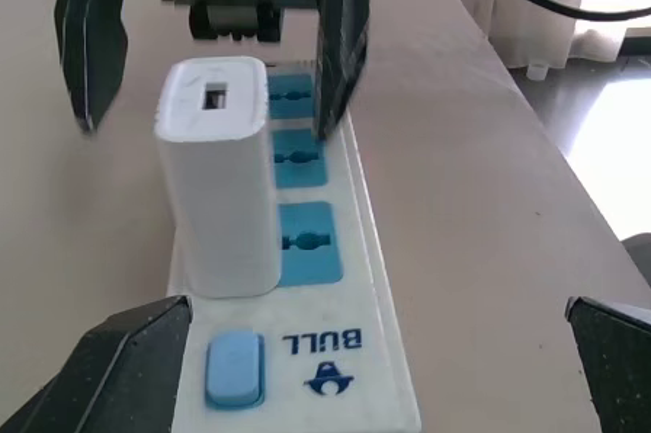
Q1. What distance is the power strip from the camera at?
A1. About 133 millimetres

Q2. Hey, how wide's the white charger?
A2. About 23 millimetres

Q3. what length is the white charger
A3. About 58 millimetres

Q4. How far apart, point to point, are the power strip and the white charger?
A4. About 46 millimetres

